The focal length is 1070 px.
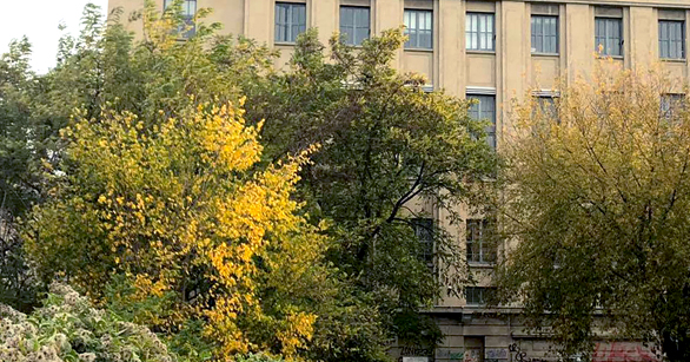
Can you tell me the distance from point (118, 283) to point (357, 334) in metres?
9.46

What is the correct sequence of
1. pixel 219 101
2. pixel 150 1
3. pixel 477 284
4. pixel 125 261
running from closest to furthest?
pixel 125 261
pixel 219 101
pixel 150 1
pixel 477 284

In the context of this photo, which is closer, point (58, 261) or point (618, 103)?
point (58, 261)

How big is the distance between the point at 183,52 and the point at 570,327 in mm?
11927

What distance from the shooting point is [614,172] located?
1008 inches

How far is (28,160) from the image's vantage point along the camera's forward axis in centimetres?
2504

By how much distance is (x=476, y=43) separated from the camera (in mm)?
43811

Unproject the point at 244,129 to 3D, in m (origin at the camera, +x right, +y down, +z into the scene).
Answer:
(-1.75, -0.91, 19.32)

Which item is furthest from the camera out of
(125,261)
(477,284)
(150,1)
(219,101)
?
(477,284)

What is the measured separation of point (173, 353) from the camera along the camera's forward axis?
423 inches

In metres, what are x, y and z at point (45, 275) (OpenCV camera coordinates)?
(-5.01, 1.60, 18.70)

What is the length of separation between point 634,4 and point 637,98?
693 inches

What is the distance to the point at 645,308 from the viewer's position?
24.6 m

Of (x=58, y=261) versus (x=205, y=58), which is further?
(x=205, y=58)

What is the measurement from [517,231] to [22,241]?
1273 centimetres

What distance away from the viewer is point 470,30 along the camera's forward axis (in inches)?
1724

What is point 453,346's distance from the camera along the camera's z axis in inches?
1609

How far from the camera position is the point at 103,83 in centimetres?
2423

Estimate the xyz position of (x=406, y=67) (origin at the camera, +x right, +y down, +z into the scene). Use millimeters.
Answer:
(2485, -4505, 43042)

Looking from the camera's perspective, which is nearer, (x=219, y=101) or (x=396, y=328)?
(x=219, y=101)

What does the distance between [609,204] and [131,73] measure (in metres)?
11.5

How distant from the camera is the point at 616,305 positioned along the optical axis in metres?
26.1

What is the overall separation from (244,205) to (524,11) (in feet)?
95.2
